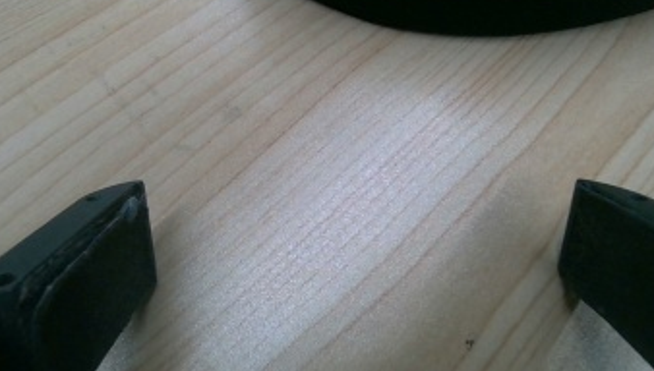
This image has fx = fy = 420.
Need depth of point x=438, y=219 from the camera. Answer in millimetres.
105
Need depth of point x=347, y=155 from the camera. Answer in millimetres.
112
Need depth of point x=101, y=225 from the camera. Answer in millimetres.
68
